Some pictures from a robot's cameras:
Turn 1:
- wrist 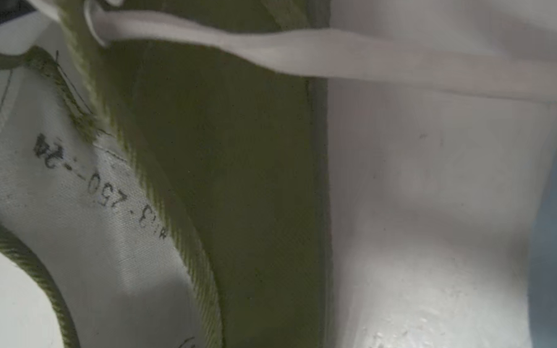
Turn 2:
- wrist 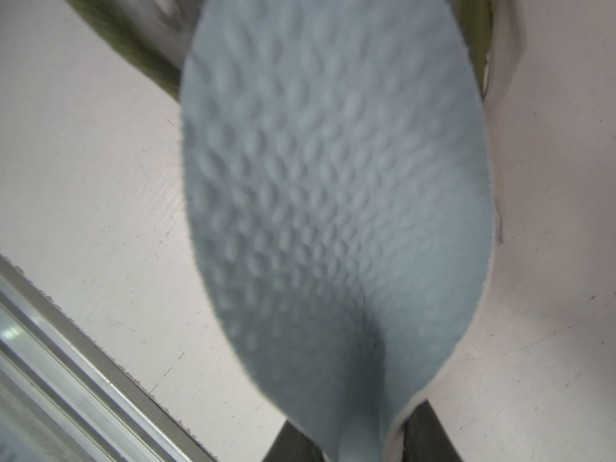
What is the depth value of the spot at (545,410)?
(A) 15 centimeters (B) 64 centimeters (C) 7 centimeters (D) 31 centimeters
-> A
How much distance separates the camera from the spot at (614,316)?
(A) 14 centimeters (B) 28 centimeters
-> A
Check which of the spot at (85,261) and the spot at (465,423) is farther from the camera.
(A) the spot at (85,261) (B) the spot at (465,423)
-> A
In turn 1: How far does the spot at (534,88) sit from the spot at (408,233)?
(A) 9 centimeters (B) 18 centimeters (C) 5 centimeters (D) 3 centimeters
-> C
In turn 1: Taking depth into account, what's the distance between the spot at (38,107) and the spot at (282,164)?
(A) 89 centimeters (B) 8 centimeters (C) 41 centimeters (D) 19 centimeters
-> B
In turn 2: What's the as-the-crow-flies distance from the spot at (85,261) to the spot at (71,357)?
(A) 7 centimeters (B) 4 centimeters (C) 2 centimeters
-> A
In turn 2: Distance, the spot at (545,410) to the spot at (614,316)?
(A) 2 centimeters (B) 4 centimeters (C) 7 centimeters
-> C
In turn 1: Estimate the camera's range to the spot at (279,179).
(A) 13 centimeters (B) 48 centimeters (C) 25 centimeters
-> A
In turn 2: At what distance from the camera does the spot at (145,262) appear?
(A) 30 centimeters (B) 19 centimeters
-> B
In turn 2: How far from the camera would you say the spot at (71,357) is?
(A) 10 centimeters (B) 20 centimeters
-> B
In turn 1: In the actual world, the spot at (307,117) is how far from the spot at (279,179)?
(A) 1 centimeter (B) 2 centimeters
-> B
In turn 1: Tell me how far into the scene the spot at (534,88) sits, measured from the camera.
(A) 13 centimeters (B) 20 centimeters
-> A
